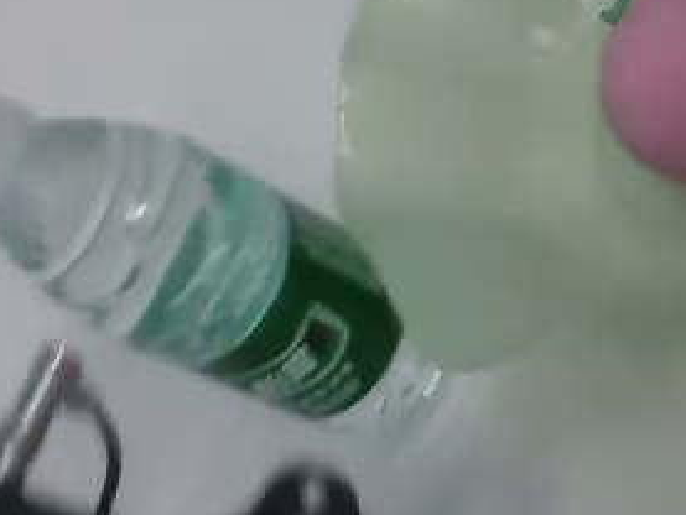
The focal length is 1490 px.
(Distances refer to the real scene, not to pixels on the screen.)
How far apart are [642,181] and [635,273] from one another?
0.102 ft

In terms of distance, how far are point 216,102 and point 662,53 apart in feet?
0.82

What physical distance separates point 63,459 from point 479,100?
22.1cm

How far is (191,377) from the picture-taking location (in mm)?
544

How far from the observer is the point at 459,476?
448mm

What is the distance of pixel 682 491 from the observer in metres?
0.40

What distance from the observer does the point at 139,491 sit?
54.0 cm

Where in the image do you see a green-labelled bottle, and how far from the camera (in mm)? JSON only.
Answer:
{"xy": [204, 273], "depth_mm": 395}

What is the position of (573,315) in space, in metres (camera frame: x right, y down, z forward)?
(0.068, 0.017, 0.441)

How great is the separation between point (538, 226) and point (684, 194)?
0.153 ft

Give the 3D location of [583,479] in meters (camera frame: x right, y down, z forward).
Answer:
(0.068, 0.062, 0.418)

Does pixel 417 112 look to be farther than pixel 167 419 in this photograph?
No

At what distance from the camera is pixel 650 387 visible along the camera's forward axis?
1.359 ft

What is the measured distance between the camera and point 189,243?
391 mm

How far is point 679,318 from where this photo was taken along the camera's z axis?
41.7 cm

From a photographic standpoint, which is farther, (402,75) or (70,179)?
(402,75)

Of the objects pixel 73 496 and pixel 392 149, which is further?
pixel 73 496

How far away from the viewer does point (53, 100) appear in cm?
67.0
